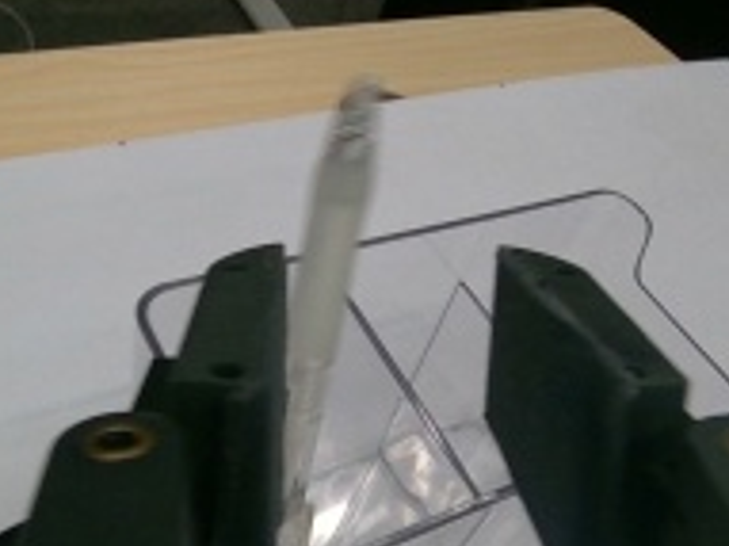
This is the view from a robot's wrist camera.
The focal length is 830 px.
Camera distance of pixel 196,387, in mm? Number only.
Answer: 81
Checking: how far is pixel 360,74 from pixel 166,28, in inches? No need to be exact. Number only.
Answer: 48
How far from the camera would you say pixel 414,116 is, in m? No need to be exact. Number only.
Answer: 0.39
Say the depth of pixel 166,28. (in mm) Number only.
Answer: 1548
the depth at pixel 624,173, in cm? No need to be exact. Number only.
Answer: 41
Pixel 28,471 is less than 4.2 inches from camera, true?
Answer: No.
